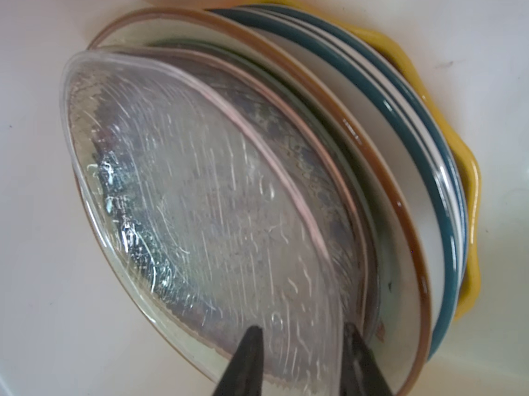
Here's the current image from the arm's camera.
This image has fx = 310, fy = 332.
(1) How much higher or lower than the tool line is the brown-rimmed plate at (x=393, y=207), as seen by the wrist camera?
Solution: 3.9 centimetres up
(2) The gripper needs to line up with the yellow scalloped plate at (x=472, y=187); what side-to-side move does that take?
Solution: 6.3 centimetres right
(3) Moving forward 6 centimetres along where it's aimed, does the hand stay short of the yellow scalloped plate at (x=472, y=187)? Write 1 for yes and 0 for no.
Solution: 0
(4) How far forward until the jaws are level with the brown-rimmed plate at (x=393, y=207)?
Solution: 1.0 centimetres
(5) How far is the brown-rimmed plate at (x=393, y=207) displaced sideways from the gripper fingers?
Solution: 2.7 centimetres right
